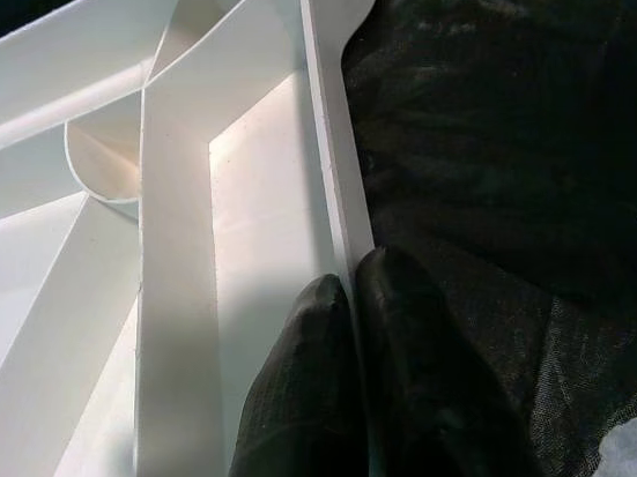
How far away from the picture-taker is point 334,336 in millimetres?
71

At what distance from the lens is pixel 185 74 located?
0.497 feet

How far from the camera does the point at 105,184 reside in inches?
6.59

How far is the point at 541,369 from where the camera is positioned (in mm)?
110

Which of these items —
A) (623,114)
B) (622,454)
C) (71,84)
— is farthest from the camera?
(71,84)

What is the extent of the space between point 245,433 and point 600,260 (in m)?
0.095

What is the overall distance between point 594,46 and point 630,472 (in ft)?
0.352

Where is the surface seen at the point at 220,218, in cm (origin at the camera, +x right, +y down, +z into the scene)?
(-3.2, -0.6, 15.3)

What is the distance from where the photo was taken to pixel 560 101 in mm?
129

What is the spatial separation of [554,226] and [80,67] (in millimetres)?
193

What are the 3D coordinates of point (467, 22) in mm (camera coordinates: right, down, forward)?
(47, -68, 145)

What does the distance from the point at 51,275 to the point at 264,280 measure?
79 millimetres

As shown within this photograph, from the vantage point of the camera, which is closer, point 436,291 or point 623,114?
point 436,291

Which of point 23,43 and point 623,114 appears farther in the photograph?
point 23,43

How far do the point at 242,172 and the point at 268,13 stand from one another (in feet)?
0.165

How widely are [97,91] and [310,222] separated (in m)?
0.133

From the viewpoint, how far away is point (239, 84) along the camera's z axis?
157mm

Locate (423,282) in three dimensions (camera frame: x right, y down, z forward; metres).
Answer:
(0.018, 0.007, 0.079)

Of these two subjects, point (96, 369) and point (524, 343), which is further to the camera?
point (96, 369)

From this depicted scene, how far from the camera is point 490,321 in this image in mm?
117

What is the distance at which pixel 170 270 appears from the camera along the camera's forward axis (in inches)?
5.37

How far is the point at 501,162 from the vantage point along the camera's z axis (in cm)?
12.9

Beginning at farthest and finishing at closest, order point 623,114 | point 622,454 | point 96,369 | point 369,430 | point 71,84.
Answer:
point 71,84 > point 96,369 > point 623,114 > point 622,454 > point 369,430
